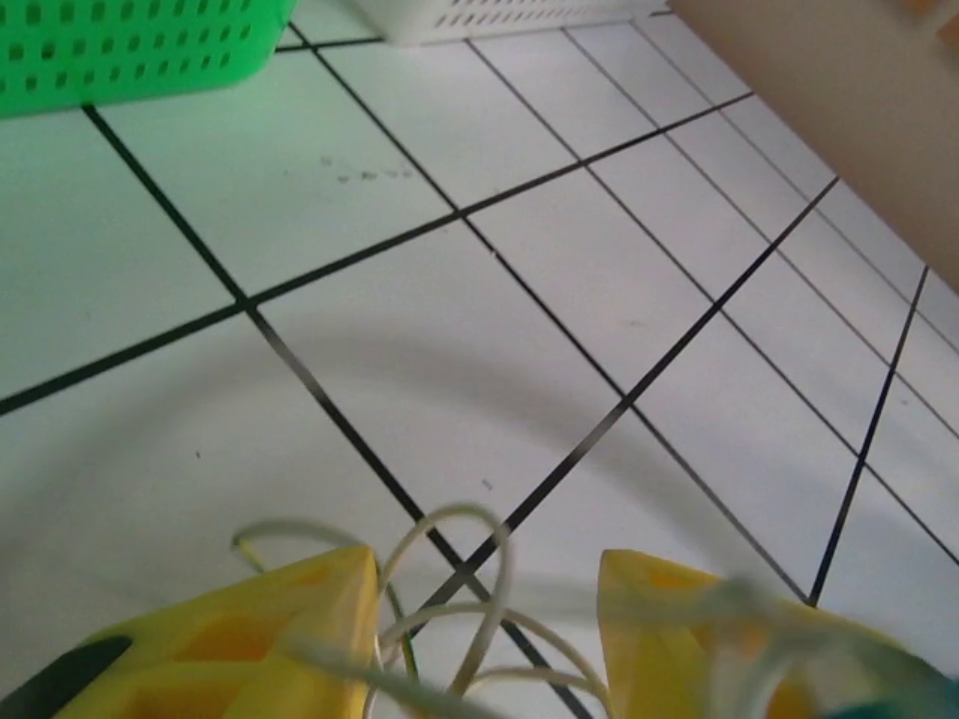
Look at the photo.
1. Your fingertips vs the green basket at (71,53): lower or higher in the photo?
In the photo, the fingertips appear lower than the green basket at (71,53).
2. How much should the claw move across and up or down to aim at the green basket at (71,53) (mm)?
Correction is 110mm left and 77mm up.
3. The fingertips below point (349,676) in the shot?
No.
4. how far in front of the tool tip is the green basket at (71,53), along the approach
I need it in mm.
Looks like 107mm.
